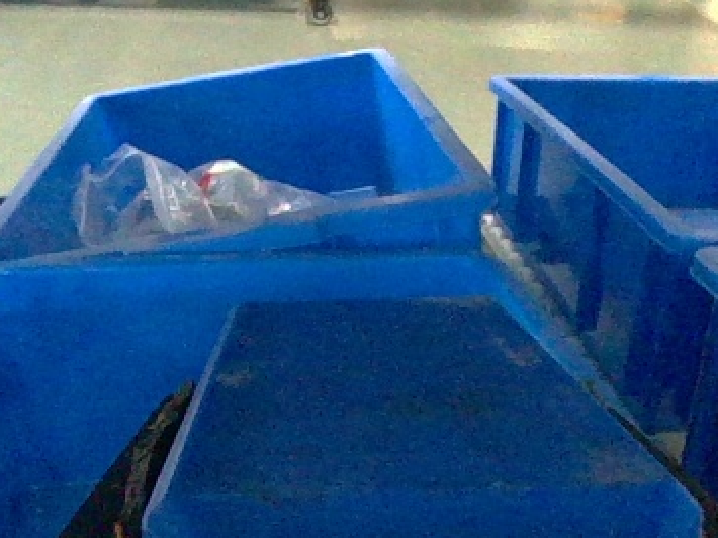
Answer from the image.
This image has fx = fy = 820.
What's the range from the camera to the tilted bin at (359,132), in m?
Its depth is about 0.938 m.
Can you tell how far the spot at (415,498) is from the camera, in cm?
I'd say 6.5 cm.
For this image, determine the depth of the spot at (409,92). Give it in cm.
It's roughly 75.0 cm from the lens.
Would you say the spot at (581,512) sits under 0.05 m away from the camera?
No.
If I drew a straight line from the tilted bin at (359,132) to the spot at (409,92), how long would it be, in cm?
About 19.3 cm apart.
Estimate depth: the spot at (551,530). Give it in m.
Maybe 0.068 m.
